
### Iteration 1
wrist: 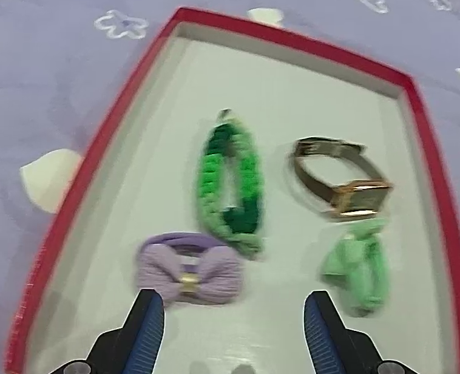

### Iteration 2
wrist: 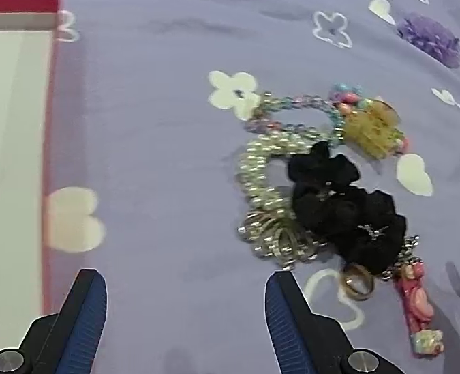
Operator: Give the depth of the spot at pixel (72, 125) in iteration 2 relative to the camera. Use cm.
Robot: 22.7
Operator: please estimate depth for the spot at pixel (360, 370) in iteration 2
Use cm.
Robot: 7.7
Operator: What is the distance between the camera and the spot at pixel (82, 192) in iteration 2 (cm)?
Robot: 20.5
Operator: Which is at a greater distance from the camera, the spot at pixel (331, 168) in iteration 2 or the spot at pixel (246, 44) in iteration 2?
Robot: spot at pixel (246, 44) in iteration 2
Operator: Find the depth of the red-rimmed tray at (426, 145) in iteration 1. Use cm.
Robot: 25.2
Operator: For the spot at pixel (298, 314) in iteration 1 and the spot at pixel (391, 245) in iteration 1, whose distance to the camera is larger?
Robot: spot at pixel (391, 245) in iteration 1
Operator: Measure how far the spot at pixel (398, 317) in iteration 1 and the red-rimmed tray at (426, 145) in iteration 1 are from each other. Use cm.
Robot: 13.6
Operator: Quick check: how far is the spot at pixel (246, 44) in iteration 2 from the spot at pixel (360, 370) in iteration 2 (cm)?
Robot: 27.5
